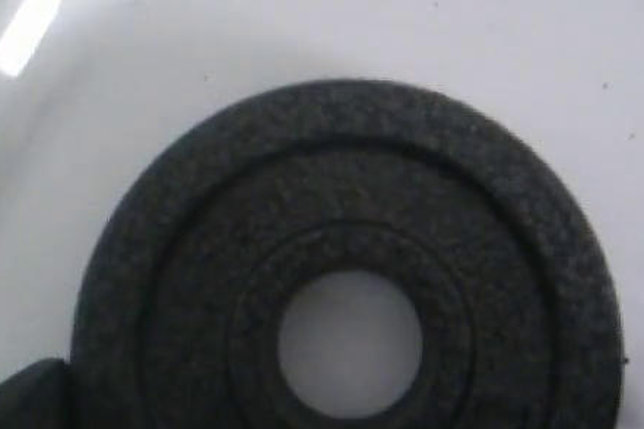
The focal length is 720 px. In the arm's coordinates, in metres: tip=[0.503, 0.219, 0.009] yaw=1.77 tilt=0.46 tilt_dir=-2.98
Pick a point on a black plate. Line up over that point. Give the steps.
Black plate: pixel (349, 342)
Spot straight below the gripper: (385, 405)
Error right in the image ~ -0.006 m
Error up in the image ~ 0.009 m
Image right, in the arm's axes = (cos(yaw), sin(yaw)) = (cos(1.77), sin(1.77)) = (-0.198, 0.980)
Image up, in the arm's axes = (-sin(yaw), cos(yaw)) = (-0.980, -0.198)
Move = error right * image right + error up * image up = -0.006 * (-0.198, 0.980) + 0.009 * (-0.980, -0.198) = (-0.008, -0.008) m
Target = tip + move = (0.503, 0.219) + (-0.008, -0.008) = (0.495, 0.211) m
Length of the move = sqrt((-0.008)**2 + (-0.008)**2) = 0.011 m
Lined up already (within 0.02 m)? 0.011 < 0.02, so yes
